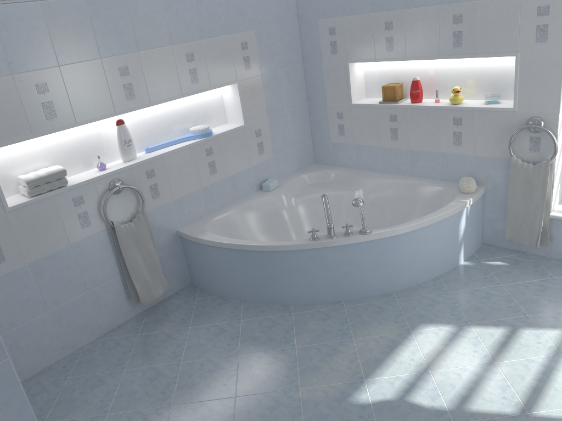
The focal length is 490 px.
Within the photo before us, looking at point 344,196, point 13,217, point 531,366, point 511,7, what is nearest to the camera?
point 531,366

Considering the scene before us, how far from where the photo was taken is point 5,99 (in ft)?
8.29

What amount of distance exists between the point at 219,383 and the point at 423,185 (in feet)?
6.81

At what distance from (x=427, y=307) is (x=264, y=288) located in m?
1.03

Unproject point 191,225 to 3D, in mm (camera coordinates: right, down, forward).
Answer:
(-642, 105, 3506)

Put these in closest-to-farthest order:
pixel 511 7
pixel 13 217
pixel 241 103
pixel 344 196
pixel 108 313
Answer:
1. pixel 13 217
2. pixel 511 7
3. pixel 108 313
4. pixel 241 103
5. pixel 344 196

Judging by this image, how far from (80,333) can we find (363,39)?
2838 millimetres

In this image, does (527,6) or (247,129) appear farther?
(247,129)

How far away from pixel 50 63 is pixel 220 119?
140 centimetres

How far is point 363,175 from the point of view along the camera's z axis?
13.0ft

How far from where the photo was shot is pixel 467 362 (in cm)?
249

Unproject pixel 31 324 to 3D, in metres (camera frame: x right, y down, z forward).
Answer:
(-1.45, 0.66, 2.82)

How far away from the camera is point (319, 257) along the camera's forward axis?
3.03m

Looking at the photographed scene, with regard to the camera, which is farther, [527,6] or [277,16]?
[277,16]

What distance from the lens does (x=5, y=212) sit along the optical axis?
8.60 ft

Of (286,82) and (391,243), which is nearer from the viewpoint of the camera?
(391,243)

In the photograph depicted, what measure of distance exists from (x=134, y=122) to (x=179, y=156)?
14.7 inches

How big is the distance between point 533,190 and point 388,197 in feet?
3.39

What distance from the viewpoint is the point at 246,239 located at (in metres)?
3.73

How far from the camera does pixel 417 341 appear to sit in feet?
8.81

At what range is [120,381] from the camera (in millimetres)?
2726

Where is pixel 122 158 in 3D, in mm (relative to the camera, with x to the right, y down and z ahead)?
(-1027, -337, 3158)

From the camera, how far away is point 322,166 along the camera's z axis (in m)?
4.33
